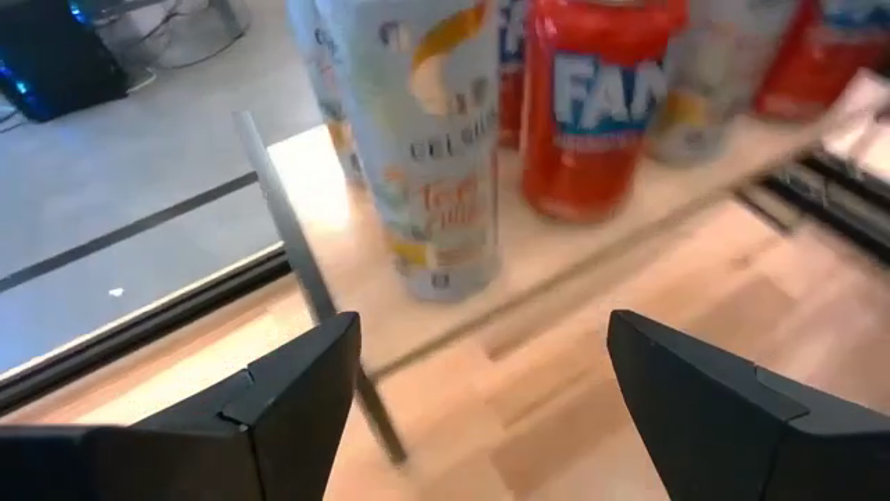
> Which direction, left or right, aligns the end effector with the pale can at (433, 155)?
left
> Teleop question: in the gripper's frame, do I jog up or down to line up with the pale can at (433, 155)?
up
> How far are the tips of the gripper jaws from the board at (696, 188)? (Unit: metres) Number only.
0.219
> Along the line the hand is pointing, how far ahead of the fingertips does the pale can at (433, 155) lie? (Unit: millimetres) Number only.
60
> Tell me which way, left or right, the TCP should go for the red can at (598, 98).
right
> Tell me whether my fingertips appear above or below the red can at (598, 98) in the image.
below
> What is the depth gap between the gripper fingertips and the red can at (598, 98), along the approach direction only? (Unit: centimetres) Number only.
10.0
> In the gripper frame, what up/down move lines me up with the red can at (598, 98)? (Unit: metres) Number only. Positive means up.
0.053
